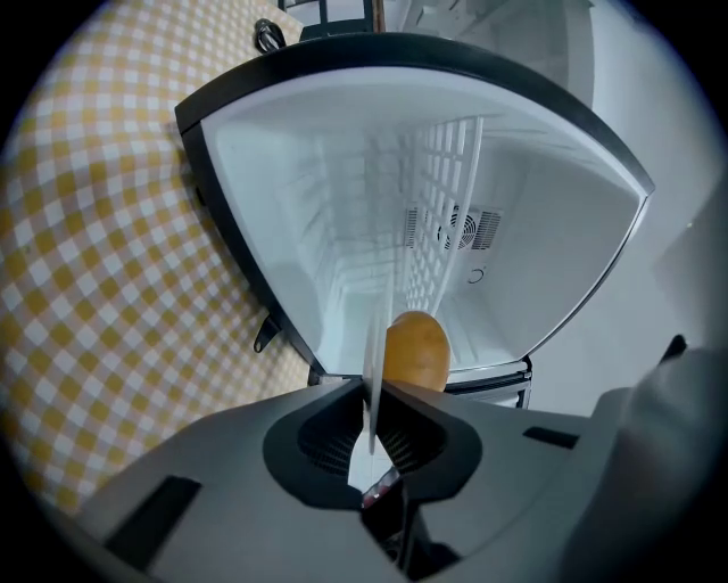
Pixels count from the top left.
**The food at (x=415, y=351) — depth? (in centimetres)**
About 12.9 centimetres from the camera.

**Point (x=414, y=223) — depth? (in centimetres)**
About 32.0 centimetres from the camera.

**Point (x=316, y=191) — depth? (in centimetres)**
About 24.1 centimetres from the camera.

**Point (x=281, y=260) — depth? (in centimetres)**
About 16.1 centimetres from the camera.

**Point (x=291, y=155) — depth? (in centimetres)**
About 15.4 centimetres from the camera.

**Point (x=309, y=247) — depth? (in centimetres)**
About 23.1 centimetres from the camera.

